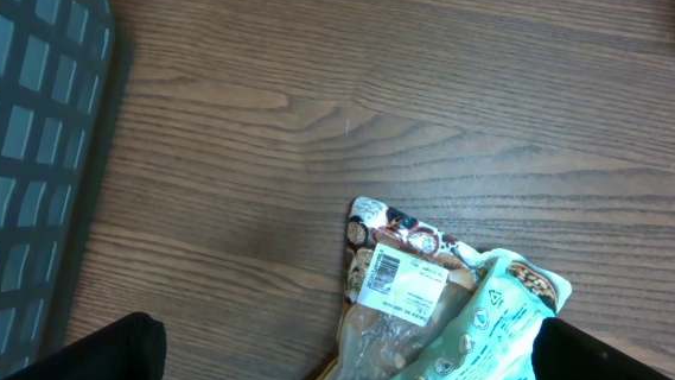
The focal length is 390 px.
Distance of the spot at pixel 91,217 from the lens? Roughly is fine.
0.29 metres
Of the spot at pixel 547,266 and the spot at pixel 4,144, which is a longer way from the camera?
The spot at pixel 547,266
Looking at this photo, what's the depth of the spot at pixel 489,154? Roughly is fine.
0.28 metres
